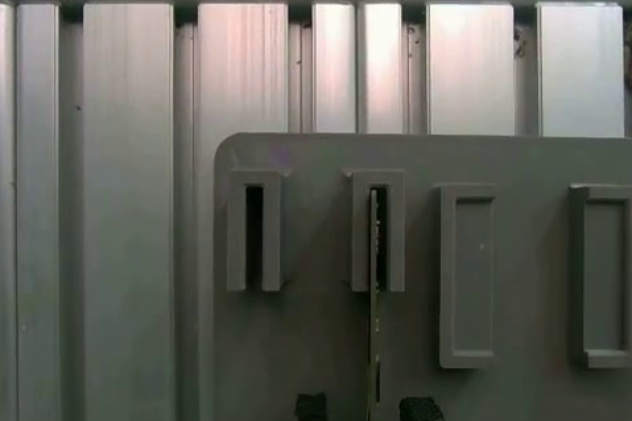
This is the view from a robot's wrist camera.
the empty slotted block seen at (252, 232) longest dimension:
3 cm
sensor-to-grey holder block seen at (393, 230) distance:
15 cm
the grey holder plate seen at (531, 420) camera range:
18 cm
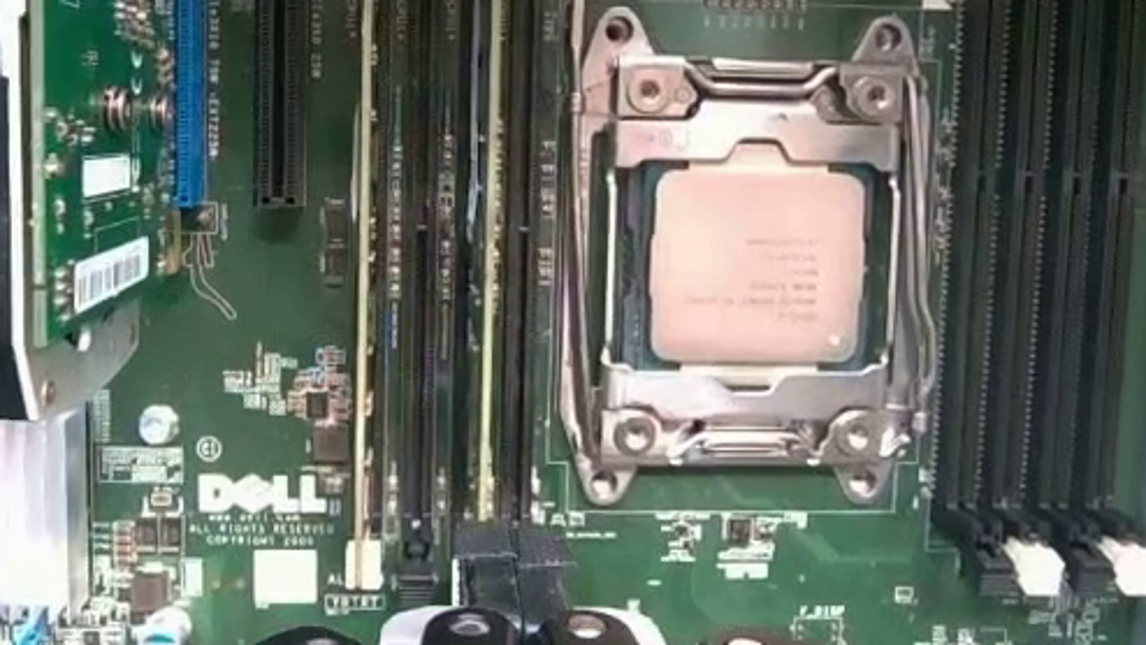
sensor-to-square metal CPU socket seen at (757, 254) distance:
19 cm
